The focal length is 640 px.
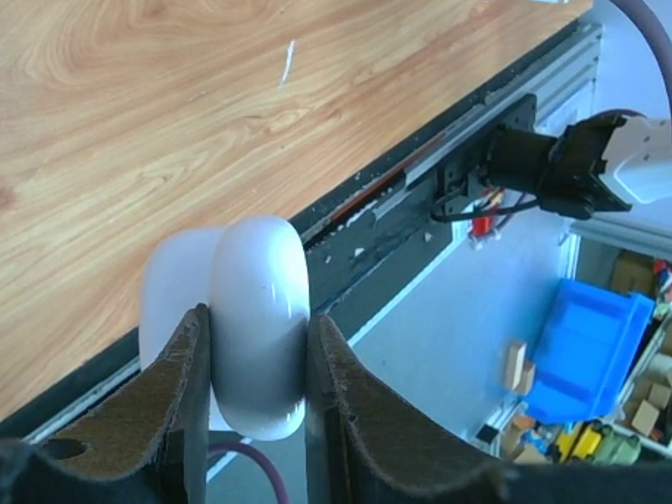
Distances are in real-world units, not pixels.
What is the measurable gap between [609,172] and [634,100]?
391 mm

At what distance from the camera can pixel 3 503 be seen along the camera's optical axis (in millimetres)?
33

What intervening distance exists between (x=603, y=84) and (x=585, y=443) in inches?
151.38

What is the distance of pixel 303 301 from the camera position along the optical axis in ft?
0.470

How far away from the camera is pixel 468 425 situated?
928 mm

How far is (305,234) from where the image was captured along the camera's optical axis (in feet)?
1.626

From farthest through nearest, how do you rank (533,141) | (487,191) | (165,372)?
(487,191), (533,141), (165,372)

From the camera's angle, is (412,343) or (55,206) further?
(412,343)

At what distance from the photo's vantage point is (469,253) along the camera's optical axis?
0.747 meters

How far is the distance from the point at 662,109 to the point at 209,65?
726 mm

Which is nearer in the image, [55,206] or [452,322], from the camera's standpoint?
[55,206]

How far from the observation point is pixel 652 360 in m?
4.523

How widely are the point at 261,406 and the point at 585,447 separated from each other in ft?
14.984

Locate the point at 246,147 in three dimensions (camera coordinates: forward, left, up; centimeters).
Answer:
(41.4, 6.0, 6.8)

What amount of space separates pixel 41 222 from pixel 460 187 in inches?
17.71

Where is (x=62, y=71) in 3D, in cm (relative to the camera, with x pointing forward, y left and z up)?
(29.8, 13.4, 8.9)

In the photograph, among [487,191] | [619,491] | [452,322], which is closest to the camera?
[619,491]

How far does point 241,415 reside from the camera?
0.454 feet

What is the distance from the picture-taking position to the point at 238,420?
0.140 m

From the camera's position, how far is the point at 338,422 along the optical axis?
3.47 inches

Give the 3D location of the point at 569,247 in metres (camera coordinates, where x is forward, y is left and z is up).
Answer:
(1.047, -0.365, 0.007)

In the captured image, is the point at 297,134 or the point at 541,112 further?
the point at 541,112

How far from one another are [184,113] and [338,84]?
146mm
